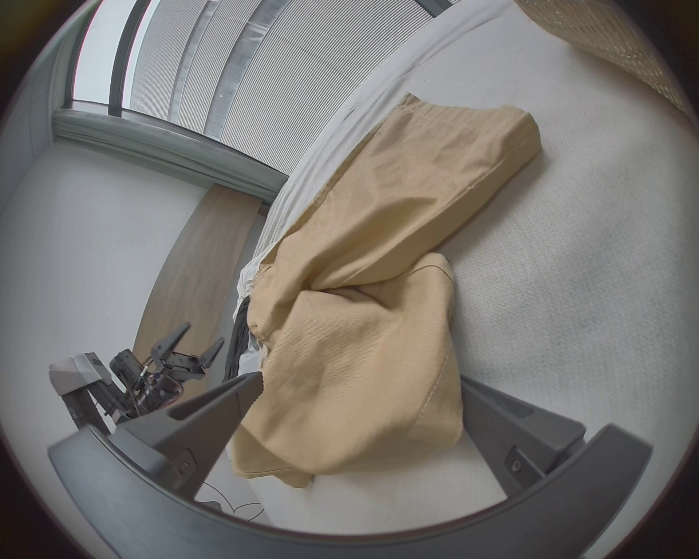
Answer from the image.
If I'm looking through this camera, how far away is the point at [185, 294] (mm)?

775

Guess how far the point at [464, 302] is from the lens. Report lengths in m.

0.09

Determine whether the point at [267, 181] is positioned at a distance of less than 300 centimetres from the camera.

Yep.

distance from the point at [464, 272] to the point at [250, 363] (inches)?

18

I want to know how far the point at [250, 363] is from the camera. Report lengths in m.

0.38

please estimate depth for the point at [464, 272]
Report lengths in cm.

10

